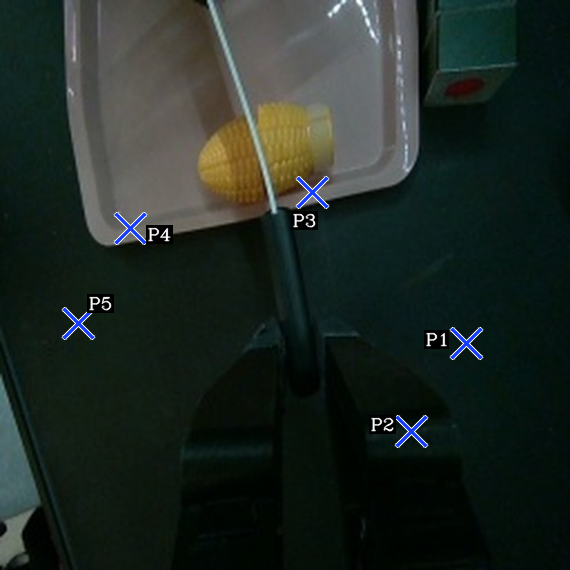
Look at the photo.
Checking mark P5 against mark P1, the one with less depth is mark P1.
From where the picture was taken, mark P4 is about 23 cm away.
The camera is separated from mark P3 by 21 cm.
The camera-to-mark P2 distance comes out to 7 cm.
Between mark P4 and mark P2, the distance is 21 cm.
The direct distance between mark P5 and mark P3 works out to 18 cm.
